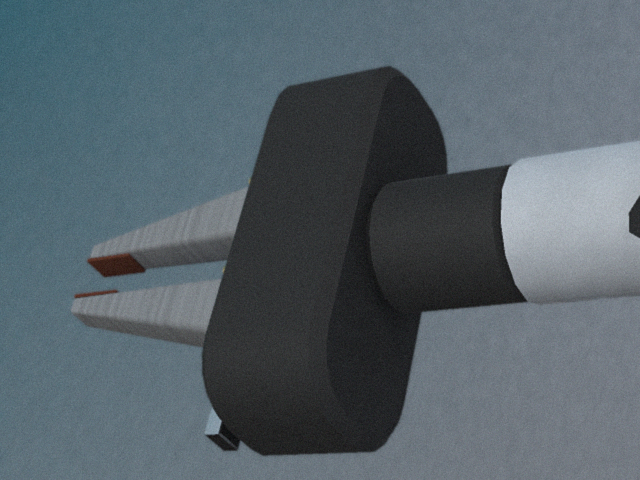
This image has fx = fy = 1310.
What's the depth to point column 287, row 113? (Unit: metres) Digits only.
0.422

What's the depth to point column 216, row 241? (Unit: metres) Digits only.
0.439

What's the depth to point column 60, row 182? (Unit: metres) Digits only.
2.260

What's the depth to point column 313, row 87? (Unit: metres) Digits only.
0.425

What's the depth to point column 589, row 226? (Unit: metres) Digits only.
0.351

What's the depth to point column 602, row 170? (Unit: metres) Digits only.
0.354

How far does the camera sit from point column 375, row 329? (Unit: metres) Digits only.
0.389

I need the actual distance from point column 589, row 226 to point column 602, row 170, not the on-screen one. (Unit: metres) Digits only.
0.016

